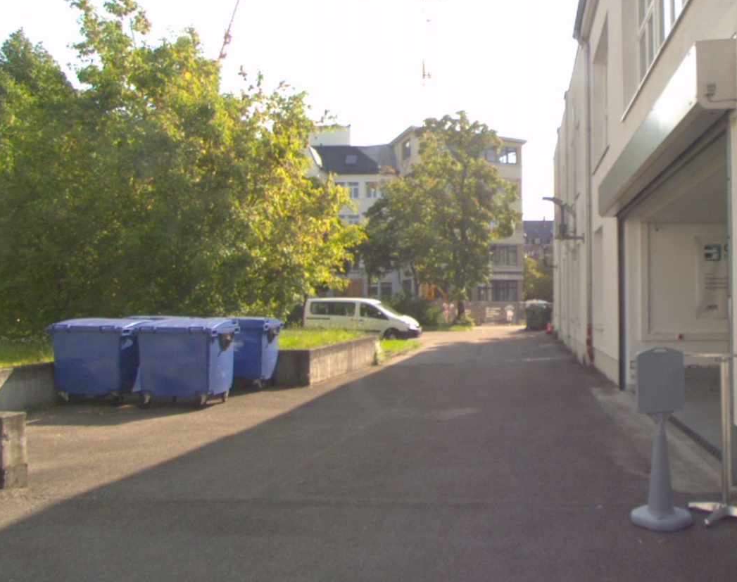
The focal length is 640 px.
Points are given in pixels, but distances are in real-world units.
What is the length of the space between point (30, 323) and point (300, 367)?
6.12 meters

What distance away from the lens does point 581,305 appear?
17.9 m

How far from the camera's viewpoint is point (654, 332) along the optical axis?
1068cm

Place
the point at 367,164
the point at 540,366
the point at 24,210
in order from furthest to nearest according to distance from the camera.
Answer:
the point at 367,164
the point at 540,366
the point at 24,210

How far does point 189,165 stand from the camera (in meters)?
15.7

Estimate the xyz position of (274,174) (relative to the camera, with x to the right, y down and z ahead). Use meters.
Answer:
(-1.90, -2.64, 15.53)

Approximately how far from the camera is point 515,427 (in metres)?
8.74

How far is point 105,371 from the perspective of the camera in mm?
10630

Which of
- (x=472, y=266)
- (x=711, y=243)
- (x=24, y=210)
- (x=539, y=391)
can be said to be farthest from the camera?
(x=472, y=266)

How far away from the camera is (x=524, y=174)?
73.7 metres

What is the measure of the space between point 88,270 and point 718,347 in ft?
43.0

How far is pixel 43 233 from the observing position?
14.7 m

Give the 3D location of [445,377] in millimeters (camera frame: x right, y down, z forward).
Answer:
(1961, 2050, 15020)

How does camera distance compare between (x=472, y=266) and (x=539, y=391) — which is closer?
(x=539, y=391)

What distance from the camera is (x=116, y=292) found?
50.1ft

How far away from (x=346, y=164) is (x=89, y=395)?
7013 cm

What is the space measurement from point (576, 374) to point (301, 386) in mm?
6434

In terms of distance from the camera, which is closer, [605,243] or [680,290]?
[680,290]

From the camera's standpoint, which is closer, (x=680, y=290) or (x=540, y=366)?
(x=680, y=290)

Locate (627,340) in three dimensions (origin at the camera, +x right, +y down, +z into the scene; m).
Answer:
(4.75, 0.90, 10.85)

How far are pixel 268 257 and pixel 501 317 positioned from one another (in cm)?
3706

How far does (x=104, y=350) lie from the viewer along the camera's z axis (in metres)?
10.6

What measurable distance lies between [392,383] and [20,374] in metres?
6.42
